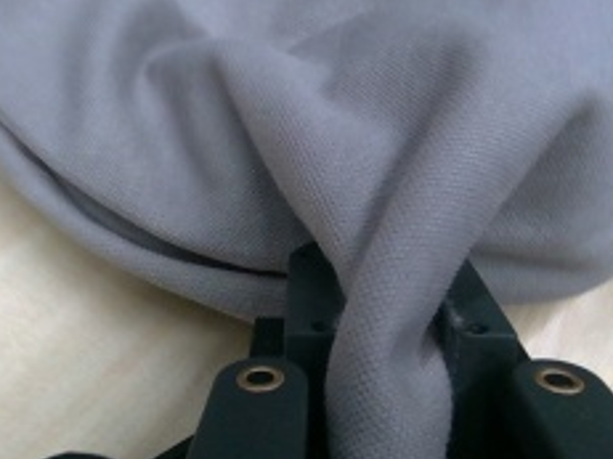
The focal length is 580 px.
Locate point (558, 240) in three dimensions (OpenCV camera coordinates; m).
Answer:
(0.050, 0.002, 0.112)

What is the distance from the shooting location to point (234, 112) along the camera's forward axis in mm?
119

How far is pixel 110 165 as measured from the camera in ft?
0.366

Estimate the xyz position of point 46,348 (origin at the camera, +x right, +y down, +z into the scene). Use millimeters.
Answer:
(-52, 24, 116)

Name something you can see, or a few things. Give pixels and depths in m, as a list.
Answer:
- cloth (386, 370): 0.078 m

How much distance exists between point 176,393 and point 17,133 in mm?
60

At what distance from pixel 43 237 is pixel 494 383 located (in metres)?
0.090

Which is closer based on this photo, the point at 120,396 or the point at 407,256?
the point at 407,256

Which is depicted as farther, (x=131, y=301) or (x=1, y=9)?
(x=1, y=9)

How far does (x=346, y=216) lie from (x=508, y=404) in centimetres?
3.6

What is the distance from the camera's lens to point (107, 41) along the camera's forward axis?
0.146m

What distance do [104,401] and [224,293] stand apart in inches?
1.46

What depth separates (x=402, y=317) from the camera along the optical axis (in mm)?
80

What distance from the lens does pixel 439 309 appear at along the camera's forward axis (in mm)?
86

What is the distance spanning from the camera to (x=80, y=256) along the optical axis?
0.373 feet

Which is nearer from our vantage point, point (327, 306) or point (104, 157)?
point (327, 306)

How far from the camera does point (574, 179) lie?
0.342 ft

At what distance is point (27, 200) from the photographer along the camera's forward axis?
11.8 cm
